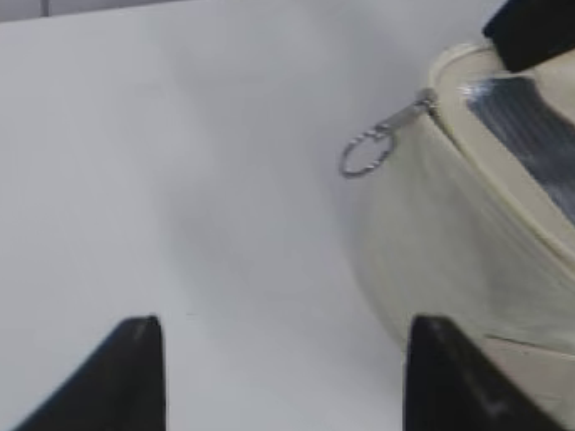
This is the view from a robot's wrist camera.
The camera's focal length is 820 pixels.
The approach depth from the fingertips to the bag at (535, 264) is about sixteen centimetres.
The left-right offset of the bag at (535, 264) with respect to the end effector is nine centimetres to the right.
